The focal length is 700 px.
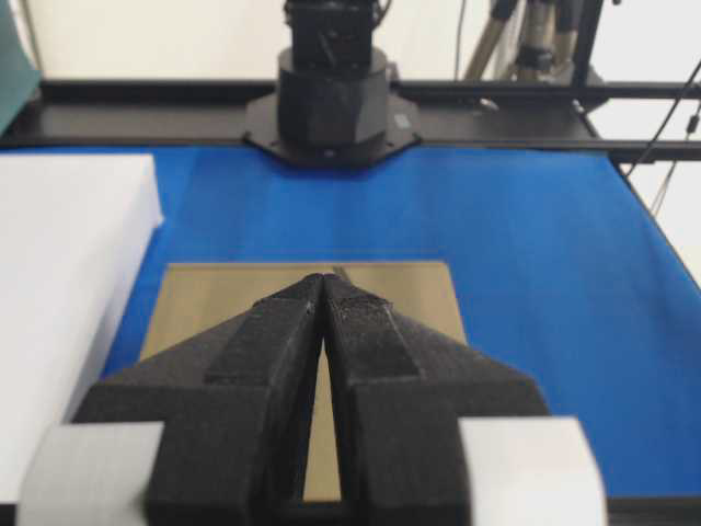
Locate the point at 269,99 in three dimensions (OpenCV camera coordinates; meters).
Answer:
(-0.088, -0.206, 0.903)

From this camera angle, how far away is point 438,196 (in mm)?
720

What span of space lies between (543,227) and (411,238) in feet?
0.44

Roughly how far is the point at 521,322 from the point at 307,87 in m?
0.34

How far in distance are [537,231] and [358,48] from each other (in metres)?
0.27

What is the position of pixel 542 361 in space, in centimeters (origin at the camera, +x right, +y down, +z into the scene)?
(15.3, 7.6, 51.9)

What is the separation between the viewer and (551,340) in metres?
0.54

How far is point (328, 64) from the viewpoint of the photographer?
749 mm

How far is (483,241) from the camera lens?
65.2 centimetres

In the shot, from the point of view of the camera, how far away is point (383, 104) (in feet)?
2.58

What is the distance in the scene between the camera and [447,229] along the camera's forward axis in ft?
2.19

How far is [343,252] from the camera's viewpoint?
0.62 meters

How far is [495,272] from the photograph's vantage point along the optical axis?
61.2 cm

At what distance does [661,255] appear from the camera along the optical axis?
645 mm

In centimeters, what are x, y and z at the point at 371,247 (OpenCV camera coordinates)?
(3.1, -1.0, 63.4)
